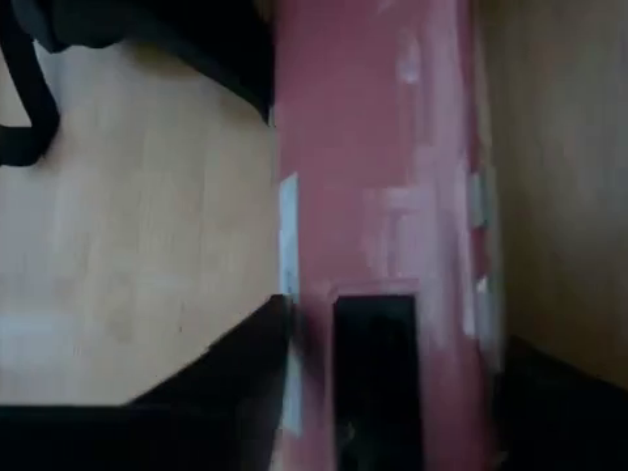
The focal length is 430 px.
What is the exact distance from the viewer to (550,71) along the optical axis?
0.101 metres

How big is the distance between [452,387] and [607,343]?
0.133ft

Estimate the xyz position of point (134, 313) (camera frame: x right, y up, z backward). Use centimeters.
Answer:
(-8.2, -3.5, -19.0)

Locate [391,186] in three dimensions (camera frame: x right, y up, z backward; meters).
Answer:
(0.016, 0.010, -0.087)

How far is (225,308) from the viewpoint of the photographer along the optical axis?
15.7cm

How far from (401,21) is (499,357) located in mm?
69

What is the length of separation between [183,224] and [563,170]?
13.6 cm

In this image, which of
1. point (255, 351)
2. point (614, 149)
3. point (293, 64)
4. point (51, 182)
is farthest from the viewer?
point (51, 182)

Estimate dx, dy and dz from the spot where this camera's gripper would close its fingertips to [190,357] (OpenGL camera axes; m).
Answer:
(-0.057, -0.028, -0.056)

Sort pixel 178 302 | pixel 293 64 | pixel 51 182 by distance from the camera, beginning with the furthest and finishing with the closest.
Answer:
1. pixel 51 182
2. pixel 178 302
3. pixel 293 64

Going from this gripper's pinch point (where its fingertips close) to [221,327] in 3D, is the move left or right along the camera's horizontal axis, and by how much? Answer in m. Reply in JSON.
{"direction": "left", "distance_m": 0.043}

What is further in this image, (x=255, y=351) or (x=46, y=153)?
(x=46, y=153)

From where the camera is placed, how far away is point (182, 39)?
0.131 m

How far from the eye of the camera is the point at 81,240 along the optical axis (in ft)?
0.730

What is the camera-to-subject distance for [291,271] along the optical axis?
0.105m

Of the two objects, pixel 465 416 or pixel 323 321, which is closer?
pixel 465 416

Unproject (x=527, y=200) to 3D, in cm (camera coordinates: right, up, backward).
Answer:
(5.1, 0.8, -10.1)

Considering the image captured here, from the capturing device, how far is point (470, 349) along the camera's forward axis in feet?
0.239

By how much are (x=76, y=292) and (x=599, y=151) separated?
0.764 ft

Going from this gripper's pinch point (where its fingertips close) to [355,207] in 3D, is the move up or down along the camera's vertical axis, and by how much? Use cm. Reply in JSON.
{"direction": "up", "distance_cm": 2.6}

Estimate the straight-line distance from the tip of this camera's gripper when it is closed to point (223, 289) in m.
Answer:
0.065

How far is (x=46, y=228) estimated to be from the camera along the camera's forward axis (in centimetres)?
24.8

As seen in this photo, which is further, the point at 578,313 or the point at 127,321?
the point at 127,321

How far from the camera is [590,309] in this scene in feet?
0.301

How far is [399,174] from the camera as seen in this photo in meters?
0.086

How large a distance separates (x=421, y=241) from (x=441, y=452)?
0.038 m

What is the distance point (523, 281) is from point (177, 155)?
14.4 centimetres
